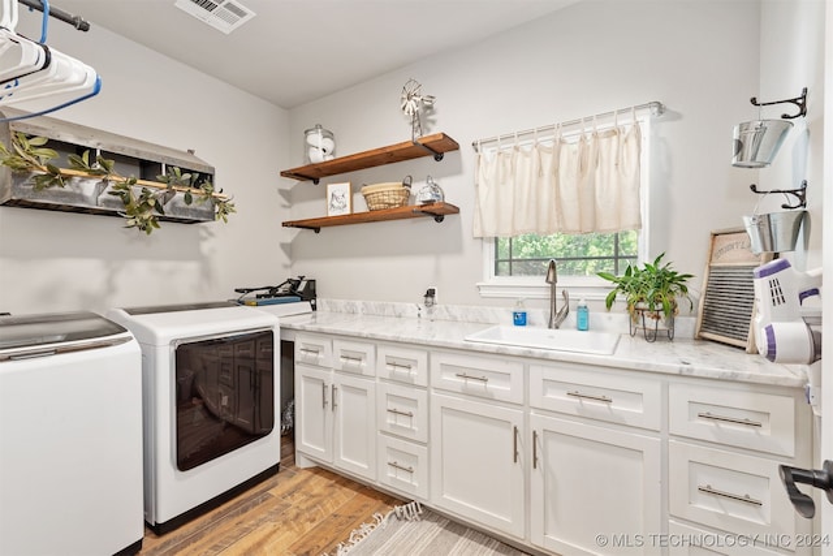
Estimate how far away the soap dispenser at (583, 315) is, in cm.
201.0
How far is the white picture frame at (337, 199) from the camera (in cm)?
290.6
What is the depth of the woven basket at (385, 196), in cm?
252.0
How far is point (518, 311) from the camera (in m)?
2.184
